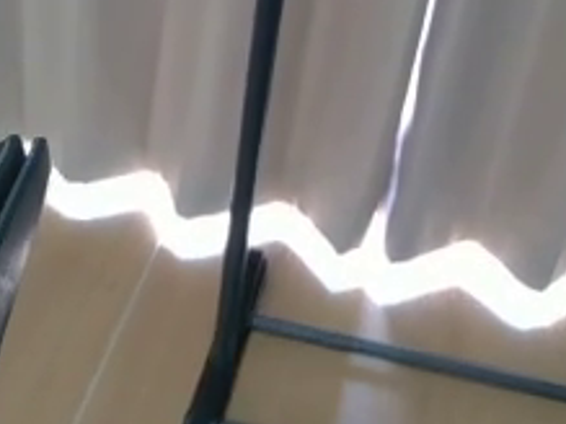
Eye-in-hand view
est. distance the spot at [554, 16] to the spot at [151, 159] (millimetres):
556
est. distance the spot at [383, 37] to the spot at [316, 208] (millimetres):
281
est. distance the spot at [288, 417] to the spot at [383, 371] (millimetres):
137
